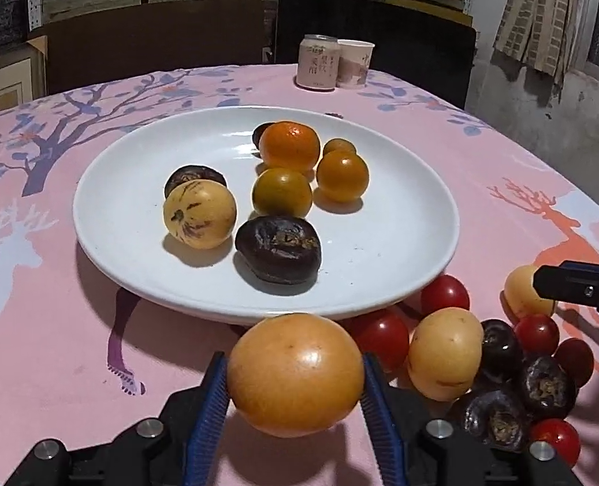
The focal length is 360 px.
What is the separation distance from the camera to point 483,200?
314 millimetres

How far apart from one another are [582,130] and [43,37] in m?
2.090

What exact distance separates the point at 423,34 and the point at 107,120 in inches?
57.29

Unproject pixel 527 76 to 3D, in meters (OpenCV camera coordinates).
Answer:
(1.052, -0.799, 1.269)

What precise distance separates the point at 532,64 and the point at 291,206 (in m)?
1.544

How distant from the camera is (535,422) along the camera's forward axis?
0.411ft

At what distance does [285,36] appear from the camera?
1163mm

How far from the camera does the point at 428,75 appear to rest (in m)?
1.452

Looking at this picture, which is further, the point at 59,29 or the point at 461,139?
the point at 59,29

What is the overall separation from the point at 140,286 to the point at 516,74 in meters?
1.819

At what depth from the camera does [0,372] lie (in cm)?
12.4

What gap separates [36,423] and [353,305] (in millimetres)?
153

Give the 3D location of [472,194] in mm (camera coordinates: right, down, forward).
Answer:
(171, -51, 320)

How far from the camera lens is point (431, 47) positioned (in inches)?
53.97

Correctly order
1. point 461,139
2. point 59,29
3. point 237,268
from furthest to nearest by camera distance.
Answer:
point 59,29 → point 461,139 → point 237,268

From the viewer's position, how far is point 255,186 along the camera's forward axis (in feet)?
0.698

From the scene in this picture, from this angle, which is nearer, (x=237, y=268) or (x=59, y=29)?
(x=237, y=268)

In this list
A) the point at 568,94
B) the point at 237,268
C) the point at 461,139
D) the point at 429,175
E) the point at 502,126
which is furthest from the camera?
the point at 502,126

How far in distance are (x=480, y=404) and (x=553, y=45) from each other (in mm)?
1534

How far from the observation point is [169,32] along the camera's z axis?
1076mm

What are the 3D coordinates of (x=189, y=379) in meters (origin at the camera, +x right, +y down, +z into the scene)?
(-0.050, 0.061, 0.146)

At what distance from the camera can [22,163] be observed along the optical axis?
0.952ft
